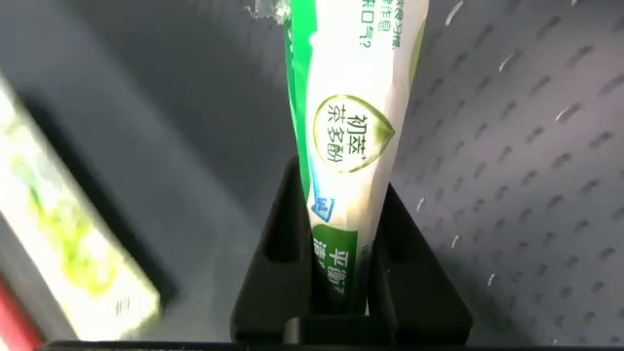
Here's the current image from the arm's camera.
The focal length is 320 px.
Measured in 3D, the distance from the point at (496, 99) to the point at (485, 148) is 4.0 cm.
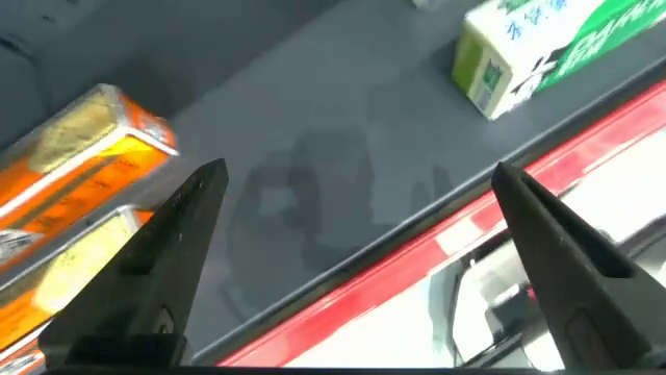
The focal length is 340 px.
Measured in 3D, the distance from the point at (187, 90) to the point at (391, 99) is 14.3 cm.
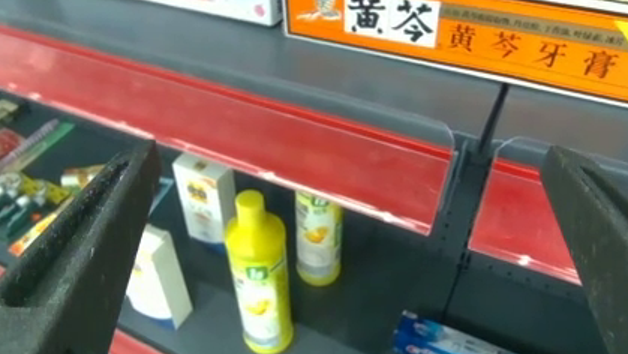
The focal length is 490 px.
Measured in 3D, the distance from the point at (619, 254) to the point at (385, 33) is 19.2 cm.
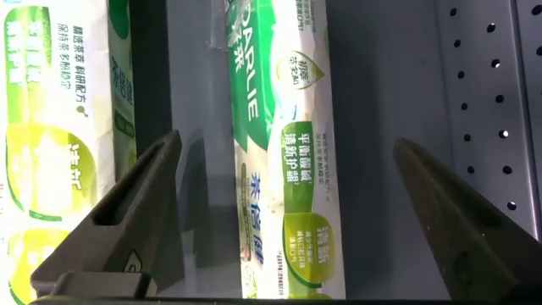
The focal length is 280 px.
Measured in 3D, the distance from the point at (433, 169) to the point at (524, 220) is 15.3 cm.
